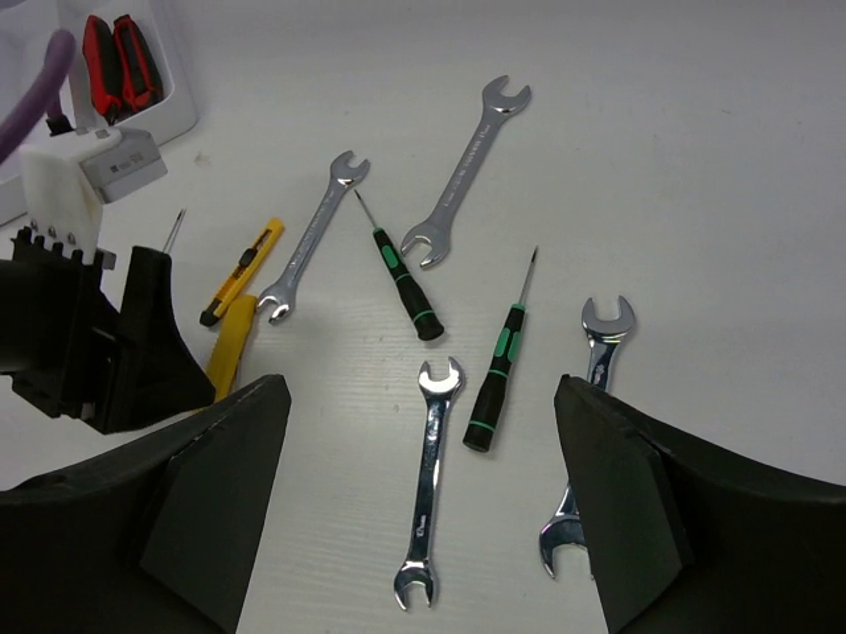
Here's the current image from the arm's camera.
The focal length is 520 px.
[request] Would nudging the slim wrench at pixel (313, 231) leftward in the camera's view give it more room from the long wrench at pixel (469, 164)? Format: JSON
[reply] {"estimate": "yes"}
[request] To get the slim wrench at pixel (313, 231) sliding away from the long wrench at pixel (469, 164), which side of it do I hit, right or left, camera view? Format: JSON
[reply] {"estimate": "right"}
